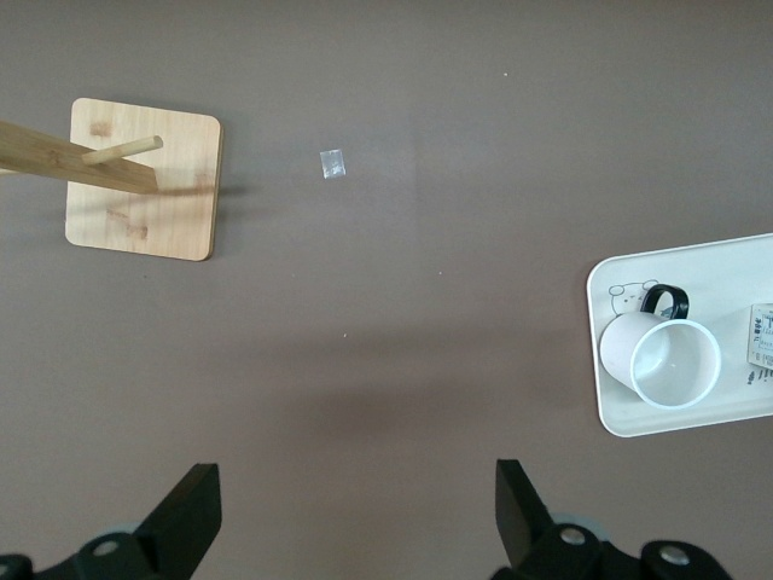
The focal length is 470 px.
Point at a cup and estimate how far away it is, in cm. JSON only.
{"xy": [667, 359], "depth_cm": 55.8}
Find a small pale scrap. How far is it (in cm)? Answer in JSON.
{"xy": [333, 168], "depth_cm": 52.4}
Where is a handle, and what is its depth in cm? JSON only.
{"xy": [654, 295], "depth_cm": 53.3}
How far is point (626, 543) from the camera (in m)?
0.583
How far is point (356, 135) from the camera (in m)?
0.521
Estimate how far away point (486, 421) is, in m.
0.562
